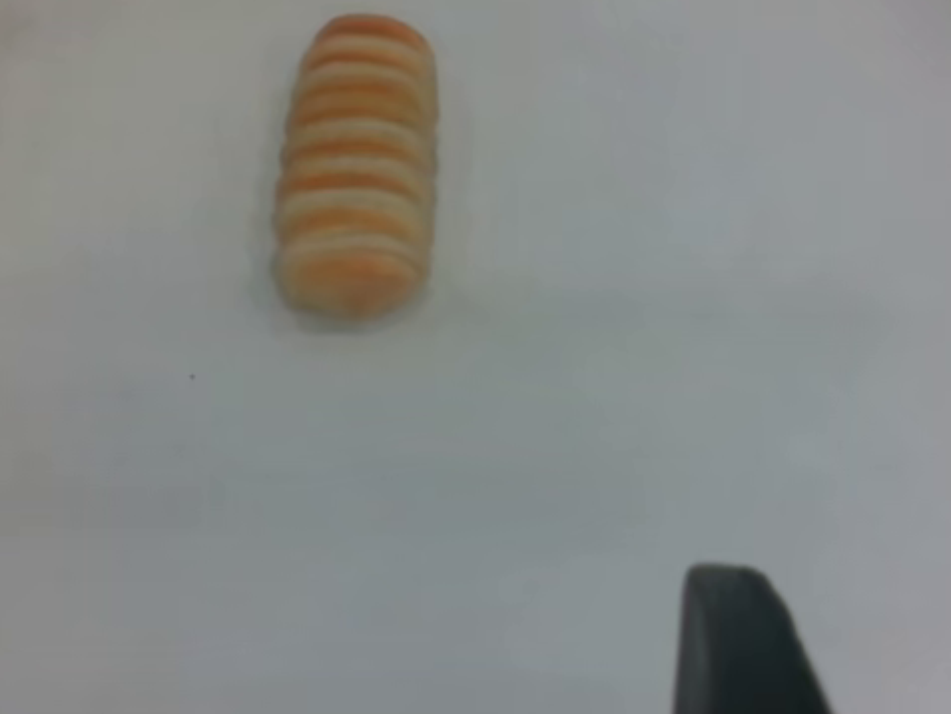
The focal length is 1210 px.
Confirm or deny: the bread @ (357, 182) is wider than 40mm. Yes or no? Answer: yes
